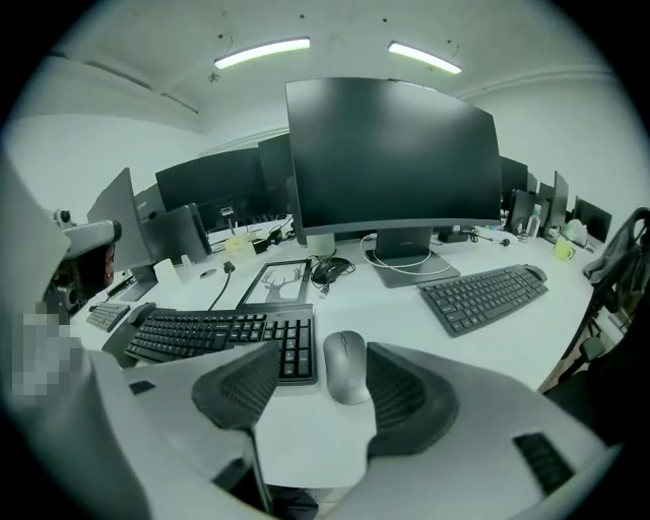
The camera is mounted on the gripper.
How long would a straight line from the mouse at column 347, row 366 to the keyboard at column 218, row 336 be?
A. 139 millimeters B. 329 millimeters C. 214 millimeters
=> C
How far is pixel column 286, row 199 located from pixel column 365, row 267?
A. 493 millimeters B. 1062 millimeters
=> A
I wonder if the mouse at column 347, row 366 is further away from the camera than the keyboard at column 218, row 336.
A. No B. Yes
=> A
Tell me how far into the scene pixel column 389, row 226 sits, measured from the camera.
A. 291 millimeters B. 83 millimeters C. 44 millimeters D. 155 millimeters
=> A
